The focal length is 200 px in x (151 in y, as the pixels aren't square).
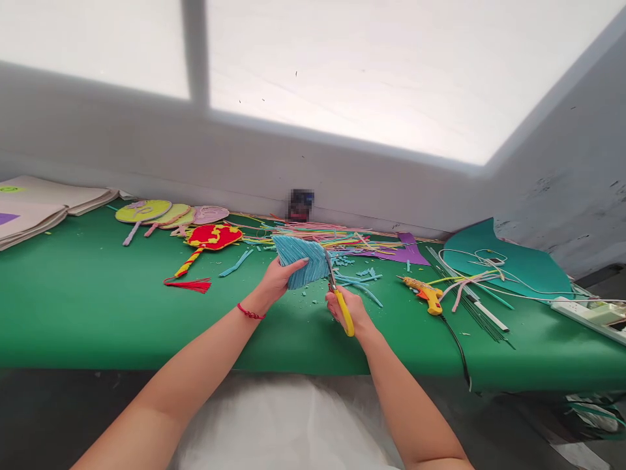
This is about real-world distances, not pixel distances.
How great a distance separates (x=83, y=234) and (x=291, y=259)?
574 mm

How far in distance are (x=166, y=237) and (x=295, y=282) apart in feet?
1.404

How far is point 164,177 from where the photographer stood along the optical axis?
640 millimetres

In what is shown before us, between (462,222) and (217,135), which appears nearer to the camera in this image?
(217,135)

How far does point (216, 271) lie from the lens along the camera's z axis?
482 millimetres

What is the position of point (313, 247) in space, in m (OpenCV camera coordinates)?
(0.000, 0.032, 0.378)

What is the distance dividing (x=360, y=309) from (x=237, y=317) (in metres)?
0.210

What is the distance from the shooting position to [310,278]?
373mm

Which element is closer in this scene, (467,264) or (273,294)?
(273,294)

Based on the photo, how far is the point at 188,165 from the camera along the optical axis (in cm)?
62.3

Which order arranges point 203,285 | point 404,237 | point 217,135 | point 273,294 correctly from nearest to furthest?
point 273,294
point 203,285
point 217,135
point 404,237

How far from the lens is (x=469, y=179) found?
0.755 metres

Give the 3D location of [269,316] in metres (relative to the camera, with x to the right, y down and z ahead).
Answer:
(-0.087, 0.216, 0.402)

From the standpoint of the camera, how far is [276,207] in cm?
77.1

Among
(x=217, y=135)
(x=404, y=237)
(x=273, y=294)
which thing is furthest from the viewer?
(x=404, y=237)

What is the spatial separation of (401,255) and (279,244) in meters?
0.501

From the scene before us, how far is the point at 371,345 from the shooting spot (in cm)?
33.3

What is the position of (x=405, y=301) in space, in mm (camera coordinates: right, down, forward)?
(232, 222, 518)

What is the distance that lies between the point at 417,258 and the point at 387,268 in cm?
17.6

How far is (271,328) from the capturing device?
0.387 metres

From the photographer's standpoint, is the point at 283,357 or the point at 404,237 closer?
the point at 283,357

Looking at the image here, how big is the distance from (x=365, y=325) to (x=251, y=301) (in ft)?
0.659

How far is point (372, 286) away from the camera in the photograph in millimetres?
535
